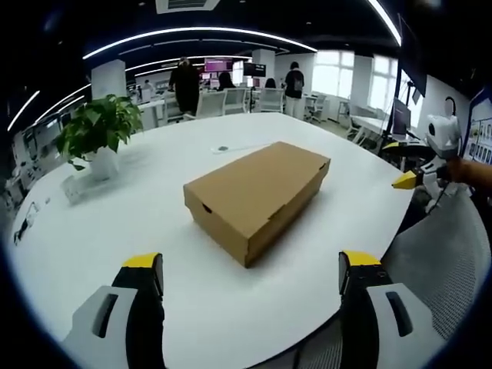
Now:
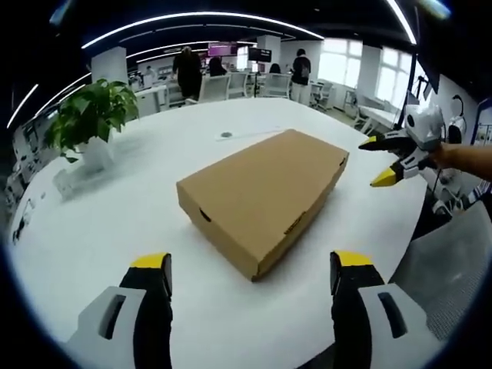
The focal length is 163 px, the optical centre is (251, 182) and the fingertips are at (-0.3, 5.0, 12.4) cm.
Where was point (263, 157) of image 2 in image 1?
[253, 165]
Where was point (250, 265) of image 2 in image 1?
[241, 245]
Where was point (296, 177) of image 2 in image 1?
[280, 179]
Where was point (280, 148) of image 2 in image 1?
[269, 158]
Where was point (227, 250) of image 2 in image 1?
[224, 238]
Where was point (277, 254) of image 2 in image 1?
[264, 238]
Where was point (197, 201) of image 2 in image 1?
[201, 198]
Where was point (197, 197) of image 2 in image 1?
[201, 195]
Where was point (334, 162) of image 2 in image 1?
[315, 167]
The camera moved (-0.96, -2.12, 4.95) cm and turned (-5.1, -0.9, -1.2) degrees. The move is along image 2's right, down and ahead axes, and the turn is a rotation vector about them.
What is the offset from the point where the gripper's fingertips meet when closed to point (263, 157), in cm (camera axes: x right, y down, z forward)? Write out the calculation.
Same point in image 1: (253, 165)
Lens distortion: small
Without the rotation = (253, 165) rotated by (5.1, 0.9, 1.2) degrees = (256, 150)
Disparity in x = 256 - 263 = -7 px, too small to triangulate
Estimated depth ~ 26.2 cm
Right of the camera = (x - centre x) * depth / focal length = (263 - 251) * 26.2 / 163 = 1.9 cm
Down from the camera = (y - centre y) * depth / focal length = (157 - 182) * 26.2 / 163 = -4.0 cm
Offset = (right, down, depth) - fingertips = (1.9, -4.0, 26.2) - (-0.3, 5.0, 12.4) = (2.2, -9.0, 13.8) cm
Between the fingers? no
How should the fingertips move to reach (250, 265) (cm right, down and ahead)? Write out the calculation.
Same point in image 1: (241, 245)
Lens distortion: too large to triangulate
Estimated depth ~ 15.2 cm
Right of the camera ~ -0.1 cm
Down from the camera ~ 8.5 cm
Offset = (right, down, depth) - fingertips = (-0.1, 8.5, 15.2) - (-0.3, 5.0, 12.4) = (0.2, 3.5, 2.8) cm
Between the fingers? no
